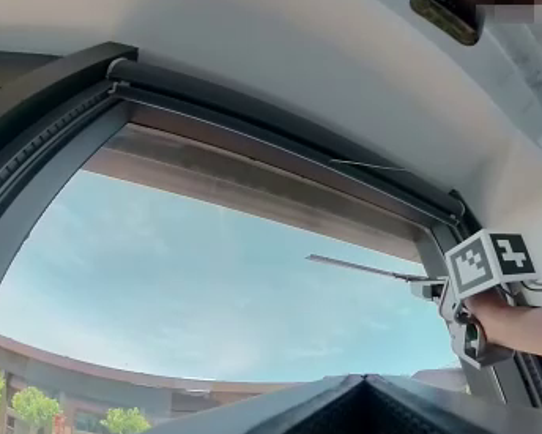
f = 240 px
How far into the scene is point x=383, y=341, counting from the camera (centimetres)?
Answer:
approximately 42.6 centimetres
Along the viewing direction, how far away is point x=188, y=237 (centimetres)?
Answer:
approximately 48.1 centimetres
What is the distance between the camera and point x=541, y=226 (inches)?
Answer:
approximately 11.6 inches
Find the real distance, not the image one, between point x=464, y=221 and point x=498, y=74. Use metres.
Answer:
approximately 0.406 metres
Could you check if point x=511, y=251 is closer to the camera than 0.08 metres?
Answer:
no
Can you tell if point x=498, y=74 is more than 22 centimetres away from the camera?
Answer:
yes
